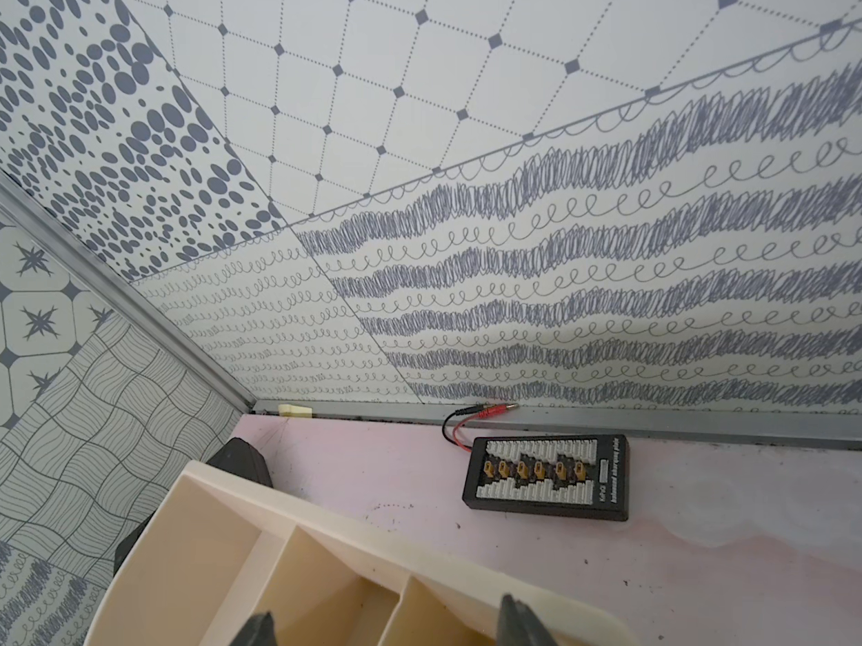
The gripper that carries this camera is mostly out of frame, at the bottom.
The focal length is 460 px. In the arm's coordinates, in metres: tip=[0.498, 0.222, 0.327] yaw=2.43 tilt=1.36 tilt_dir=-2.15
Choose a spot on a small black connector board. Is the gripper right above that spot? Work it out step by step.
Small black connector board: at (543, 473)
Spot straight below the gripper: below the image
Error right in the image ≈ 0.002 m
Error up in the image ≈ 0.222 m
Image right, in the arm's axes = (cos(yaw), sin(yaw)) = (cos(2.43), sin(2.43)) = (-0.757, 0.653)
Image up, in the arm's axes = (-sin(yaw), cos(yaw)) = (-0.653, -0.757)
Move = error right · image right + error up · image up = 0.002 · (-0.757, 0.653) + 0.222 · (-0.653, -0.757) = (-0.146, -0.167) m
Target = tip + move = (0.498, 0.222) + (-0.146, -0.167) = (0.352, 0.055) m
Length of the move = √((-0.146)² + (-0.167)²) = 0.222 m
Lined up (within 0.02 m)? 0.222 ≥ 0.02, so no
